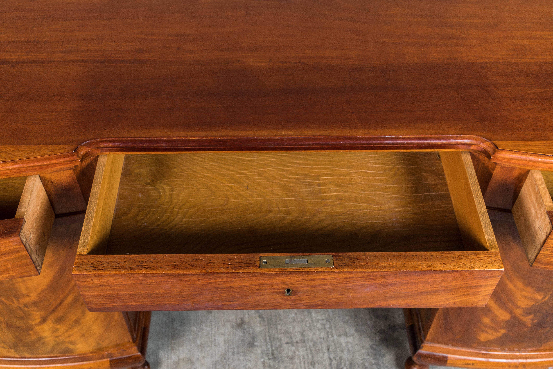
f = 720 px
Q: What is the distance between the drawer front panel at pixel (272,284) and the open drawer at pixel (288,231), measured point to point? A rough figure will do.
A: Approx. 15 centimeters
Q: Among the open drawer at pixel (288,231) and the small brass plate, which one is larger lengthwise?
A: The open drawer
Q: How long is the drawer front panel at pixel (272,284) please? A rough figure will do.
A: Approx. 51 centimeters
